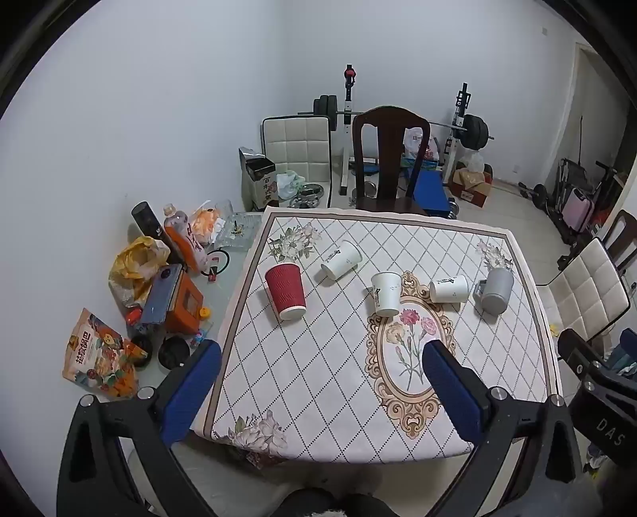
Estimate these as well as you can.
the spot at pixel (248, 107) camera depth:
1.028 meters
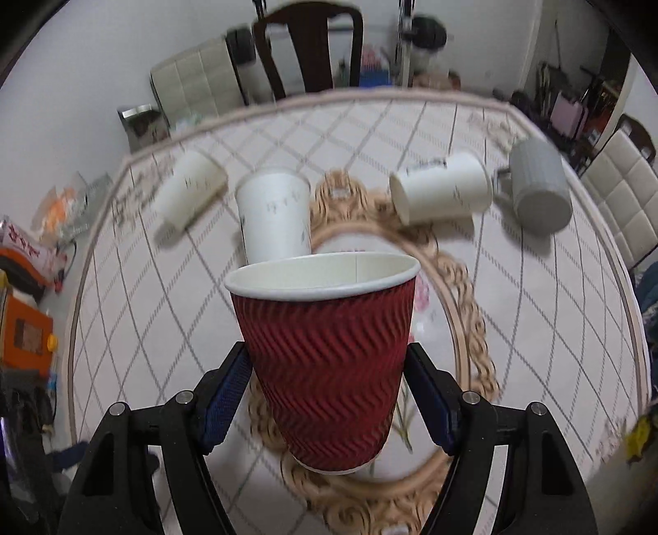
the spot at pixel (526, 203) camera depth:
0.204 meters
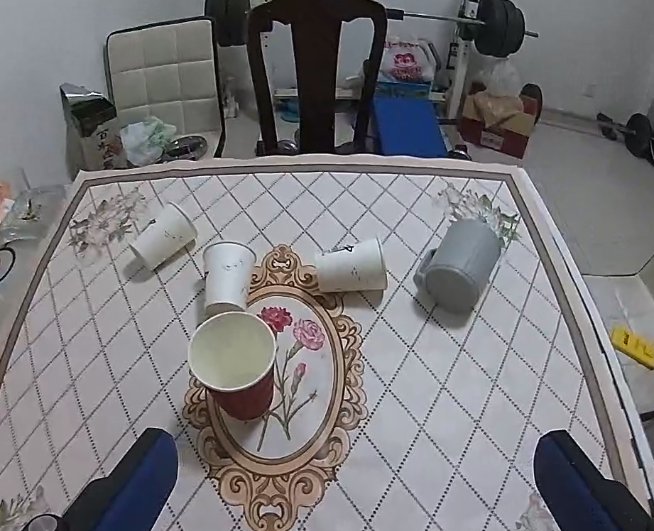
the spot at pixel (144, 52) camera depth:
1.295 meters
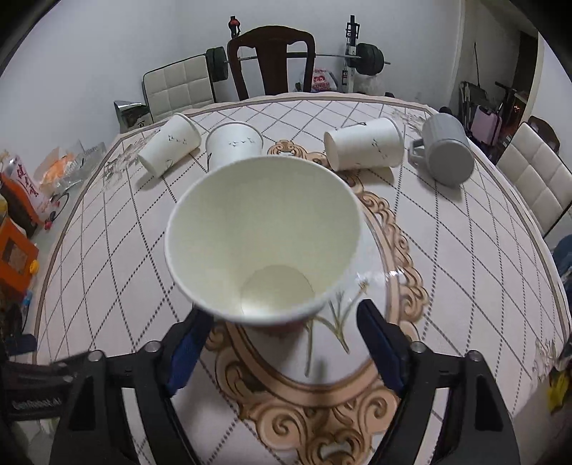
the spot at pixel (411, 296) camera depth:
0.173 meters
